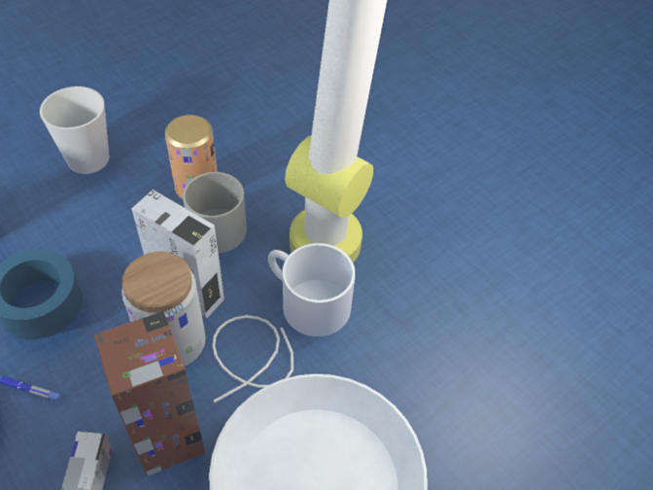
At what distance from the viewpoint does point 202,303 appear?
946mm

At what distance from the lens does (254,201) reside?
1102 millimetres

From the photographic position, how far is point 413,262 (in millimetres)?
1043

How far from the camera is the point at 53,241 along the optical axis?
1042 mm

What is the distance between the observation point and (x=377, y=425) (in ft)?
2.870

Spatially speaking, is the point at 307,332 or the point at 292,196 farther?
the point at 292,196

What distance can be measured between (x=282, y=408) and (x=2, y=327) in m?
0.389

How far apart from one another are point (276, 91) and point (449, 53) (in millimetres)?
331

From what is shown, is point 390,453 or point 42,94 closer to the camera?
point 390,453

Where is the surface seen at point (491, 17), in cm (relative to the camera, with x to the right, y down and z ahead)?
(31.6, -43.8, 140.9)

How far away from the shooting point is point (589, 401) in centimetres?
92.2

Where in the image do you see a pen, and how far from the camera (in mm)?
[16, 384], 895 mm

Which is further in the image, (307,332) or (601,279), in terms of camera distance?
(601,279)

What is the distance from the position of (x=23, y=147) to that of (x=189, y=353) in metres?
0.492

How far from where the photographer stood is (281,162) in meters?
1.153

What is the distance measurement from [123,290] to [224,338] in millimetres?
179

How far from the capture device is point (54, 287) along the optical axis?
0.994 meters

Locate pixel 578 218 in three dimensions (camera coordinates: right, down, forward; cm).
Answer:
(37.9, -4.0, 110.6)
